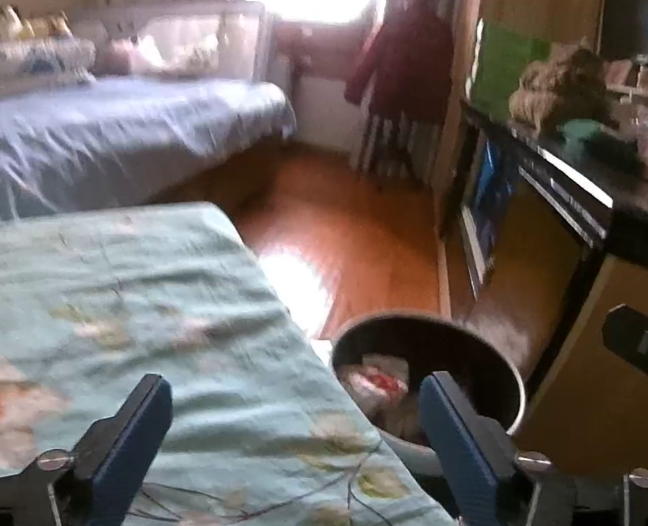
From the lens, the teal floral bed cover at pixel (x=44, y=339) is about 28cm away.
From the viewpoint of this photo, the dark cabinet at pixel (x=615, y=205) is 33cm away.
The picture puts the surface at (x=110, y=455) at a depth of 7cm.
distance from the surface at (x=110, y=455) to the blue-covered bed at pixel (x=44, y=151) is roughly 77cm
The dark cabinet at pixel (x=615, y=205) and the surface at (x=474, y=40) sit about 152cm from each other.
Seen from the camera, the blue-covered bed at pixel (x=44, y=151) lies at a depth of 63cm.
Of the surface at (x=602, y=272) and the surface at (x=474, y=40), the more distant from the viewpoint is the surface at (x=474, y=40).
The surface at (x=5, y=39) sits 127cm from the camera.
